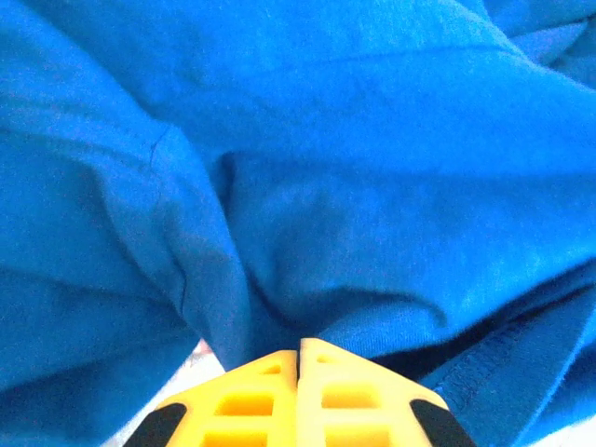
Please tell me the depth of the surface at (314, 206) as seen from the camera. Answer in a sentence.
Answer:
Its depth is about 4.2 inches.
Please tell me the depth of the surface at (458, 206) as seen from the camera. Answer in a sentence.
Answer:
Its depth is about 3.9 inches.
Please tell me the depth of the surface at (121, 194) as seen from the camera. Answer in a sentence.
Answer:
Its depth is about 4.0 inches.
